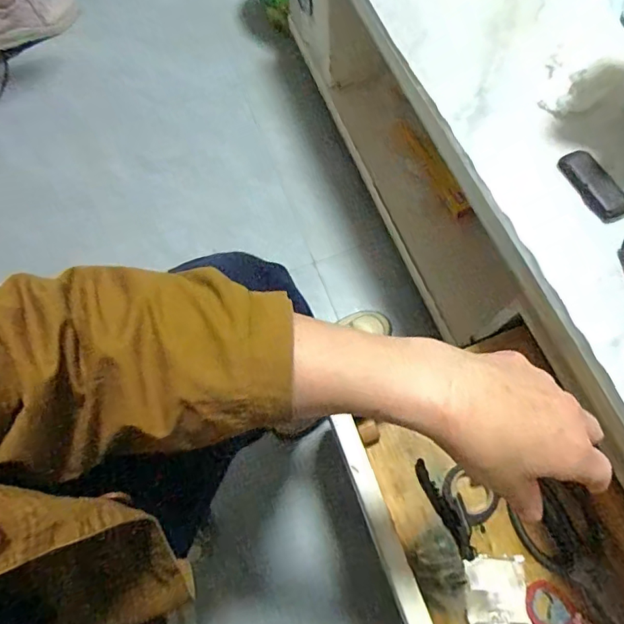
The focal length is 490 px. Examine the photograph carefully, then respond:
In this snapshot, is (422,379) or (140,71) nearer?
(422,379)

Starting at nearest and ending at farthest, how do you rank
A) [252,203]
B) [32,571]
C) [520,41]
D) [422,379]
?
[422,379]
[32,571]
[520,41]
[252,203]

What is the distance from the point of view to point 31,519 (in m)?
0.217

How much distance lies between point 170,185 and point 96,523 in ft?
2.969

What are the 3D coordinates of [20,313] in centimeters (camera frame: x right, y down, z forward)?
(-14.7, 0.0, 25.5)

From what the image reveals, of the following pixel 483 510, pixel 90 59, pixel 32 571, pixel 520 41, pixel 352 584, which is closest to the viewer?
pixel 32 571

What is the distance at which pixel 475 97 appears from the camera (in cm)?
49.2

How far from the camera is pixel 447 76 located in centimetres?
50.9

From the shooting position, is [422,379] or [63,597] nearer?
[422,379]

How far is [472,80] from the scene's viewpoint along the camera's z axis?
50.2 cm

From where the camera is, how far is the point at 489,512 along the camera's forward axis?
60.6 cm

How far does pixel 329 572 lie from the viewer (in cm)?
80.7

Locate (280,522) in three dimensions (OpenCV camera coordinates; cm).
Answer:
(-4.7, 32.7, 81.5)

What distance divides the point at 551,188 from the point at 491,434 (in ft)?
0.971

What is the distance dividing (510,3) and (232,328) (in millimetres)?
525

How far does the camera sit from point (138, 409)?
0.273m

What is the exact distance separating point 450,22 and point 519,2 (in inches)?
3.33

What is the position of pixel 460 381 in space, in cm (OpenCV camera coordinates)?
(7.9, 3.6, 26.1)

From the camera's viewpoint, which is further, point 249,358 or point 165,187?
point 165,187

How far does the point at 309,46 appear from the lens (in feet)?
3.138

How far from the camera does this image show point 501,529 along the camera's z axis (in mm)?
621

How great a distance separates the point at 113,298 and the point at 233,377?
8.4 centimetres

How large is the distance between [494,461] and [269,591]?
2.132 ft
